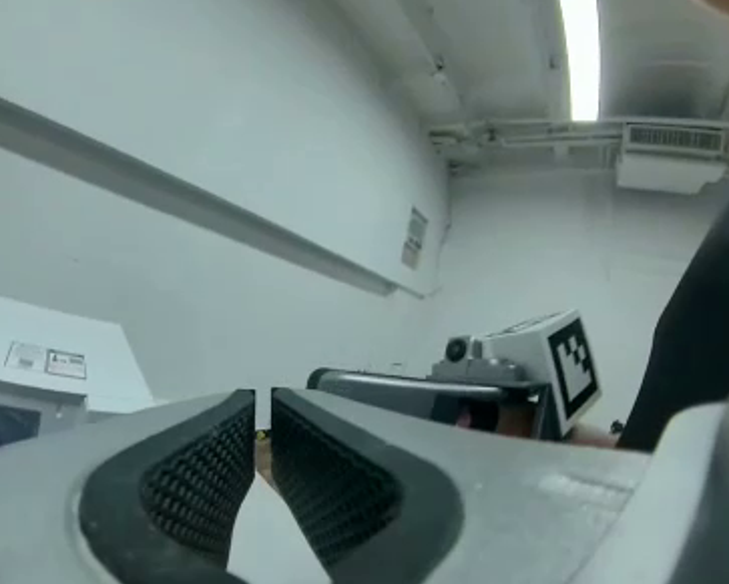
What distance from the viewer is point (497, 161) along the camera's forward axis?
347.7cm

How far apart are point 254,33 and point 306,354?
6.992 ft

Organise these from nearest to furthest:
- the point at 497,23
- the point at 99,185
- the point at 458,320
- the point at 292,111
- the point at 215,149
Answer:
1. the point at 99,185
2. the point at 215,149
3. the point at 292,111
4. the point at 497,23
5. the point at 458,320

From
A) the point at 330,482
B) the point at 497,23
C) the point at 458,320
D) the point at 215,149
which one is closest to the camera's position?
the point at 330,482

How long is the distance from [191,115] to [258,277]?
99.0 cm

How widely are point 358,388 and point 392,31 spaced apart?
8.494 ft

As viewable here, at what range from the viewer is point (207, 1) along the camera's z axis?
2.953ft

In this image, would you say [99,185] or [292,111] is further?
[292,111]

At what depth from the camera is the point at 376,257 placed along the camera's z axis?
2595 mm

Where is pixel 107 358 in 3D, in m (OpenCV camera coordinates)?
(-0.332, 0.105, 0.312)

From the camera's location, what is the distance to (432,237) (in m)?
3.511

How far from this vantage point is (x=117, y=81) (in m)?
0.727

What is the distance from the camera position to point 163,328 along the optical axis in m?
1.287

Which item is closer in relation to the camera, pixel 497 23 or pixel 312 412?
pixel 312 412

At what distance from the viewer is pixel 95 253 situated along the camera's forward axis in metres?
0.938

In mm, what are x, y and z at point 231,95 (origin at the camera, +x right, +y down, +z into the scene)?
(-599, -957, 1171)

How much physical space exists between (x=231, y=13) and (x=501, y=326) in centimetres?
354.9

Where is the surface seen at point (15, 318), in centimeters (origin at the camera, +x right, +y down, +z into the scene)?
(-47.4, 6.4, 24.9)

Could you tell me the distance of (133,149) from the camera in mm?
874

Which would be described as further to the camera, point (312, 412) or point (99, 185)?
point (99, 185)

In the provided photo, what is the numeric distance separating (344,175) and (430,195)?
5.092 feet

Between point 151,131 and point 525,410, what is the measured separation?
4.568 ft

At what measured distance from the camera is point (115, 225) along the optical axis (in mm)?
983
